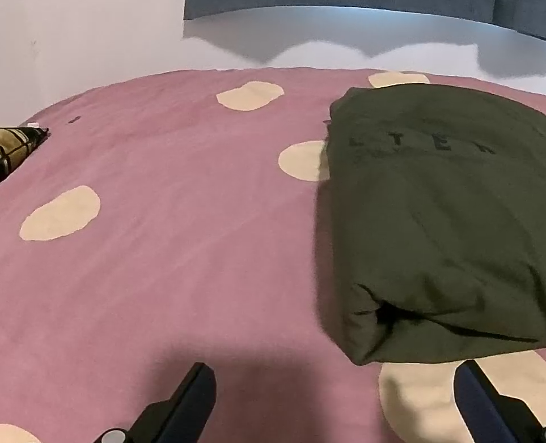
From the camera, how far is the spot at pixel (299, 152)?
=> 36.5 centimeters.
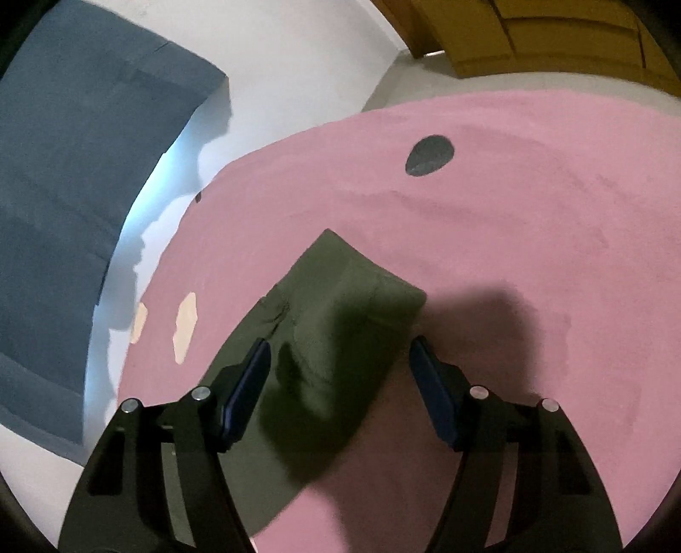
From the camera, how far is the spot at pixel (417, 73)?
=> 123.5 centimeters.
